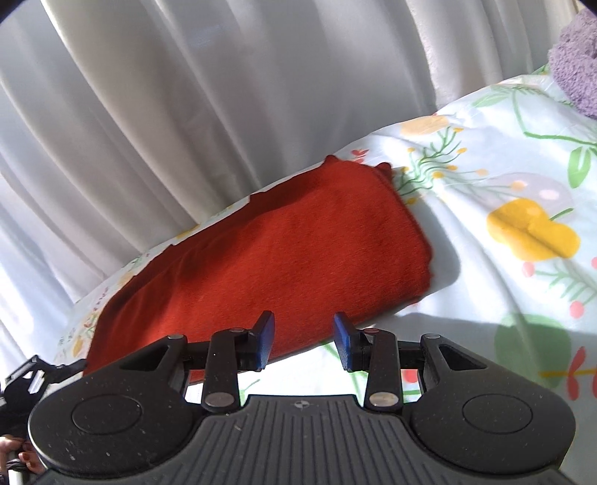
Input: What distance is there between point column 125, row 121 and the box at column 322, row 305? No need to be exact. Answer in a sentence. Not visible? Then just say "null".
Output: null
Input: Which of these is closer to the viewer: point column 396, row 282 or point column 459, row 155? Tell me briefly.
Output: Point column 396, row 282.
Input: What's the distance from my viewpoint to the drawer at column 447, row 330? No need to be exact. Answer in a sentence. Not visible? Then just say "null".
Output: null
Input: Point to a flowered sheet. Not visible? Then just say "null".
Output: column 485, row 283
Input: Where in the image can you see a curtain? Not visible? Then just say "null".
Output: column 186, row 93
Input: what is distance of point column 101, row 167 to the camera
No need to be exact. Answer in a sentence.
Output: That's 384 mm.
